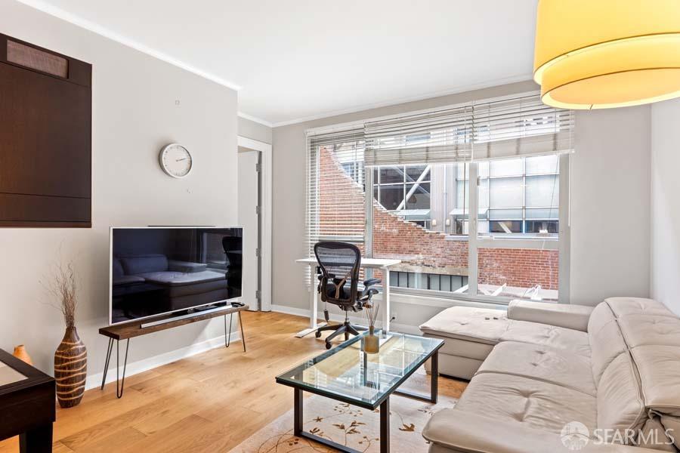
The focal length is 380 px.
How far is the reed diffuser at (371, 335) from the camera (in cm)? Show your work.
Endpoints: (371, 305), (371, 354)
Physical size ≈ 33.0 cm
Apparent size = 354 - 305 = 49 px
Distance = focal length * physical size / apparent size = 380 * 33.0 / 49 = 255.9 cm
